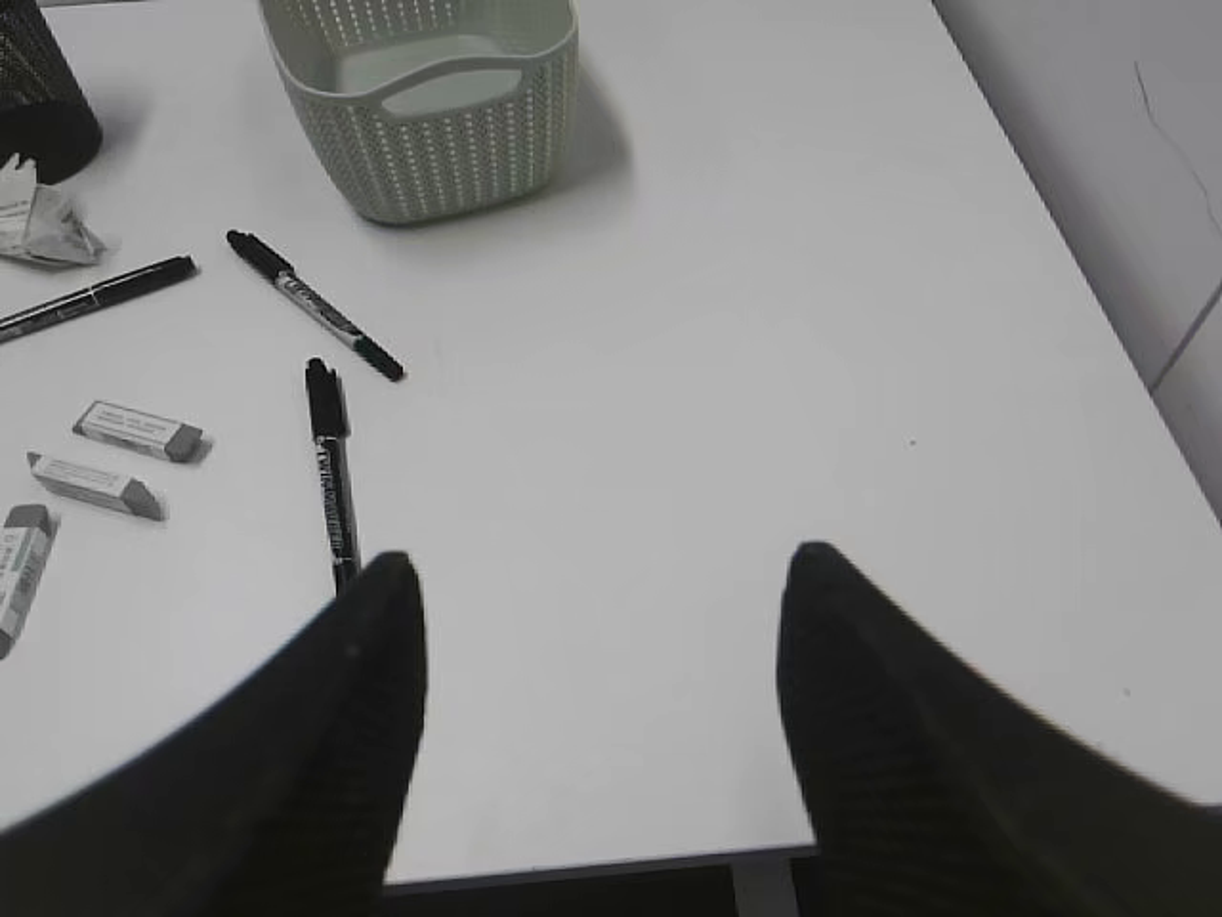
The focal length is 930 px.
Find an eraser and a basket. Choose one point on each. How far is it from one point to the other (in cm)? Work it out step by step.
Eraser: at (111, 425), depth ≈ 42.3 cm
Basket: at (434, 104), depth ≈ 49.5 cm
Offset in the image plane ≈ 21.3 cm
Depth offset = 49.5 − 42.3 = 7.2 cm
Total distance = √(offset in the image plane² + depth offset²) = √(21.3² + 7.2²) = 22.5 cm
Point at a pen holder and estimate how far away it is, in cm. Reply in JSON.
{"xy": [48, 123], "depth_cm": 52.7}
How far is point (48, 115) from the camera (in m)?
0.526
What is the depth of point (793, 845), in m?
0.321
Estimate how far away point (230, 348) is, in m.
0.463
